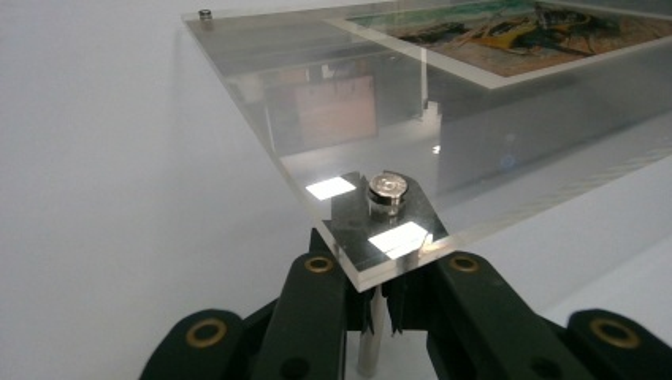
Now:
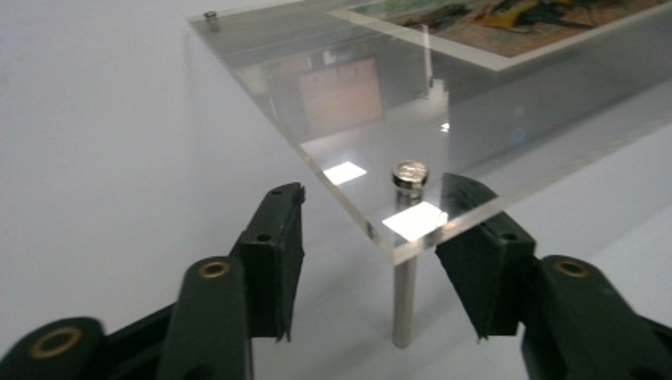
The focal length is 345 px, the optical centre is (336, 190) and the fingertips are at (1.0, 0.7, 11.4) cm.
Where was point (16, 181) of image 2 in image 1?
out of view
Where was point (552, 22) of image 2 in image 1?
[549, 47]
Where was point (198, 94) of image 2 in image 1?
[185, 92]
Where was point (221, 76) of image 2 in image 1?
[209, 77]
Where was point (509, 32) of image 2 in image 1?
[506, 53]
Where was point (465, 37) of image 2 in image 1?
[461, 54]
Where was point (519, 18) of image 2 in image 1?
[516, 40]
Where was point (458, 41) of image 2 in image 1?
[454, 58]
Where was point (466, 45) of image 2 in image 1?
[462, 61]
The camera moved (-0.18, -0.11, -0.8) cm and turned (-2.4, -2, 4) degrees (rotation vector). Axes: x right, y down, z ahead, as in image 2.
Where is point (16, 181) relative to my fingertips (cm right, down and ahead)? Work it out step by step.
Same point in image 1: out of view, so can't triangulate
Estimated depth ≈ 15.6 cm
Right of the camera = (x - centre x) · depth / focal length = (16 - 336) · 15.6 / 345 = -14.5 cm
Down from the camera = (y - centre y) · depth / focal length = (181 - 190) · 15.6 / 345 = -0.4 cm
From the fingertips = (right, down, depth) - fingertips = (-14.5, -0.4, 15.6) - (1.0, 0.7, 11.4) = (-15.5, -1.1, 4.2) cm
If I closed now, would that point be between the fingertips? no
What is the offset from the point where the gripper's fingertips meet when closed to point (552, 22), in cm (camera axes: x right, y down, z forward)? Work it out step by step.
Same point in image 1: (549, 47)
Lens distortion: small
Without the rotation = (549, 47) rotated by (2.4, 2, -4) degrees = (559, 11)
Parallax in y = 11 - 22 = -11 px
Pixels from centre = 11 - 190 = -179 px
Depth = (focal length · move down - pixels from centre · move ahead) / parallax = (345 · (-0.11) - (-179) · (-0.8)) / (-11) = (-37.95 - 143.2) / (-11) = -181.15 / (-11) = 16.5 cm
Right of the camera = (x - centre x) · depth / focal length = (552 - 336) · 16.5 / 345 = 10.3 cm
Down from the camera = (y - centre y) · depth / focal length = (22 - 190) · 16.5 / 345 = -8.0 cm
From the fingertips = (right, down, depth) - fingertips = (10.3, -8.0, 16.5) - (1.0, 0.7, 11.4) = (9.3, -8.7, 5.1) cm
If I closed now, would that point be between the fingertips? no
